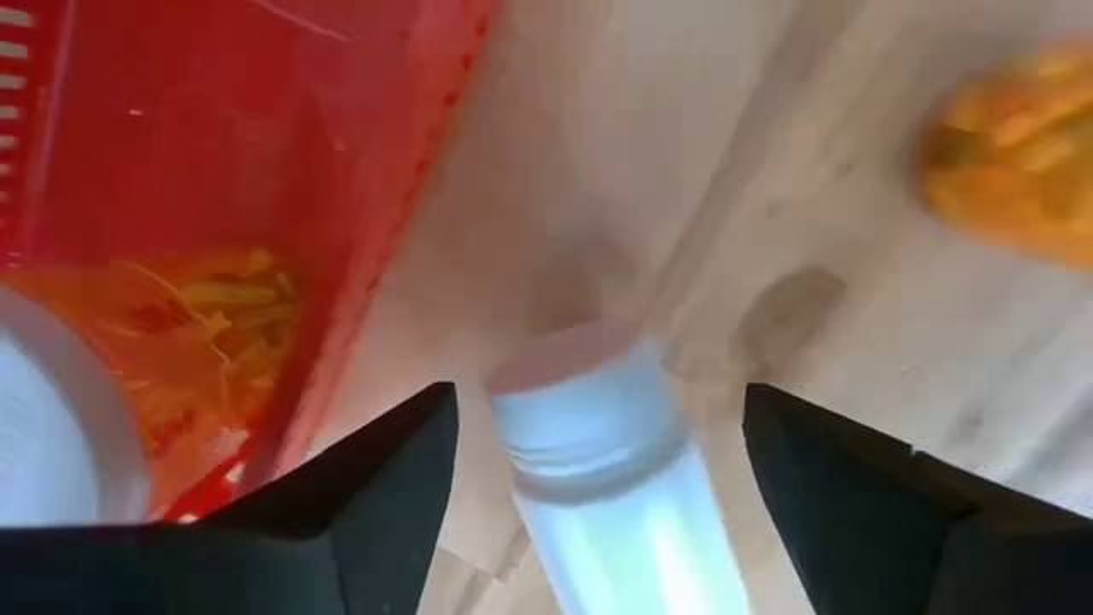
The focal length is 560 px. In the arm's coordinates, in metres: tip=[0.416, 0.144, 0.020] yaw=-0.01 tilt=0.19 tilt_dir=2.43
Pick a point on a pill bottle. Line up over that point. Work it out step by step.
Pill bottle: pixel (608, 470)
Spot straight below the gripper: (609, 402)
Gap right in the picture ≈ 0.001 m
Gap up in the picture ≈ -0.009 m
Picture right, in the arm's axes = (cos(yaw), sin(yaw)) = (cos(-0.01), sin(-0.01)) = (1.000, -0.010)
Picture up, in the arm's axes = (-sin(yaw), cos(yaw)) = (0.010, 1.000)
Move = gap right · picture right + gap up · picture up = 0.001 · (1.000, -0.010) + (-0.009) · (0.010, 1.000) = (0.001, -0.009) m
Goal = tip + move = (0.416, 0.144) + (0.001, -0.009) = (0.417, 0.135) m
Length of the move = √(0.001² + (-0.009)²) = 0.009 m
Already lined up (within 0.02 m)? 0.009 < 0.02, so yes
